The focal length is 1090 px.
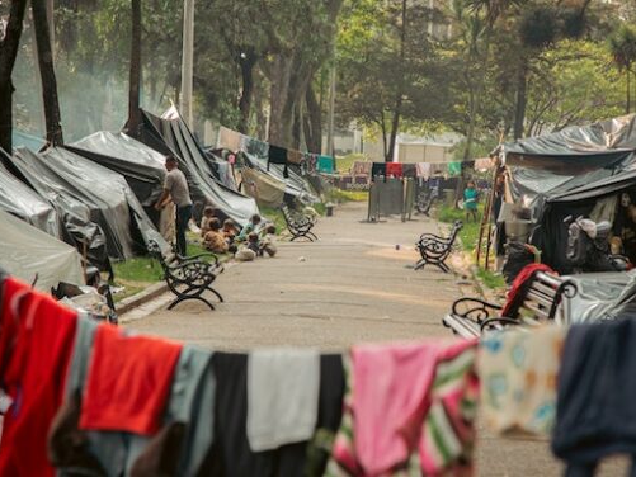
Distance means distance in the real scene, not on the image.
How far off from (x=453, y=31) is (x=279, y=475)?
6080 cm

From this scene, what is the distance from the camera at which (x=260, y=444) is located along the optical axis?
437cm

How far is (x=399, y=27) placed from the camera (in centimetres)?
5779

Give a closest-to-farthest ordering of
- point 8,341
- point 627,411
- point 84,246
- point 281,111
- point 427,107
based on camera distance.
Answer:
point 627,411 < point 8,341 < point 84,246 < point 281,111 < point 427,107

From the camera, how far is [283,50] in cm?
4068

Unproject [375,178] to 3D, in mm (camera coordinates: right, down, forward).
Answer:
(2186, -2307, 41567)

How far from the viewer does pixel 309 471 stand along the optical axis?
4.38 meters

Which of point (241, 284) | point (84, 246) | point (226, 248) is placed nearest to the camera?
point (84, 246)

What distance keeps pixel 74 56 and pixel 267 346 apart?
4190 cm

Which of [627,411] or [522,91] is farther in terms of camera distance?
[522,91]

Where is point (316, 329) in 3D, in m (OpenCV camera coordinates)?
(-0.02, 1.17, 14.07)

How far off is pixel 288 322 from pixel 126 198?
6750 mm

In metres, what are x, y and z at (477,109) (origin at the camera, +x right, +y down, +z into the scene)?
(8.88, -7.16, 60.26)

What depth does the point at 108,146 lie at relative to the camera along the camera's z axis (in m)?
23.3

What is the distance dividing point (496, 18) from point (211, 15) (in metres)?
15.3

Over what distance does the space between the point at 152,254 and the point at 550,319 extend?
34.0ft

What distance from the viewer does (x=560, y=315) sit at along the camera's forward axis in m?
11.1

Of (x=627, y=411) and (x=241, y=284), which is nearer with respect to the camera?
(x=627, y=411)

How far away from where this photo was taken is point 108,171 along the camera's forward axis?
2136 centimetres

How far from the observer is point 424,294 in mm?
18476

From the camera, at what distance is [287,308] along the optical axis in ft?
52.1

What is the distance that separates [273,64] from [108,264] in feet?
93.5

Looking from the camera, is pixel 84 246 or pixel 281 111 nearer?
pixel 84 246
